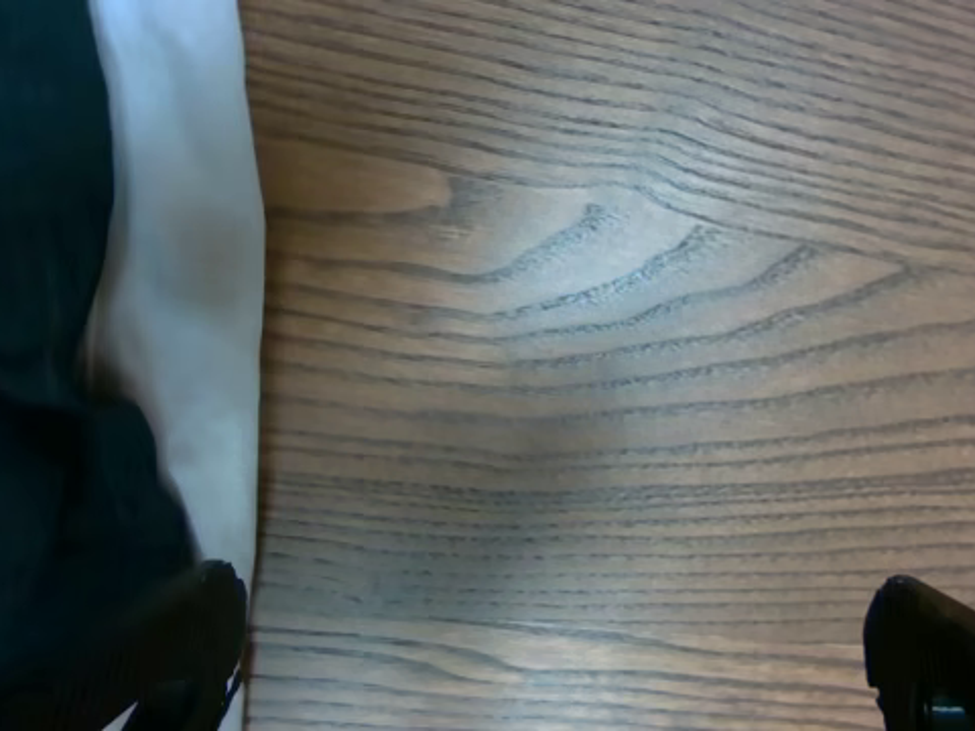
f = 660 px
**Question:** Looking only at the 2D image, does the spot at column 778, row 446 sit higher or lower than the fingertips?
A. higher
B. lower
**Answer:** A

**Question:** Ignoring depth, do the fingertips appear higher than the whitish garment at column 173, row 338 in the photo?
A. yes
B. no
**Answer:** B

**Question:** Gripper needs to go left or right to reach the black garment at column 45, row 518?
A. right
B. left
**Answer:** B

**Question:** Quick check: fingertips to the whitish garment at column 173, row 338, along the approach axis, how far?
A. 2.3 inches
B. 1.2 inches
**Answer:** A

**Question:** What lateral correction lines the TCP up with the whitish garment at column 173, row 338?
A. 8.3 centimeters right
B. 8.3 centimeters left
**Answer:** B

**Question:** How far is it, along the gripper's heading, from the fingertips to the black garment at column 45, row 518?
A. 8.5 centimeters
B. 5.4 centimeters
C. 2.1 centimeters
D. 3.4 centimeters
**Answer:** D

